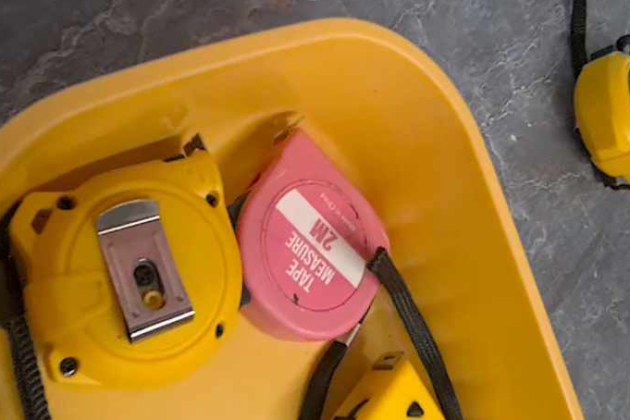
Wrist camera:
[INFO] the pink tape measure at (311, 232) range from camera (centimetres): 21.3
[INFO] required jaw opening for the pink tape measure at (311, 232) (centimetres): 5.7
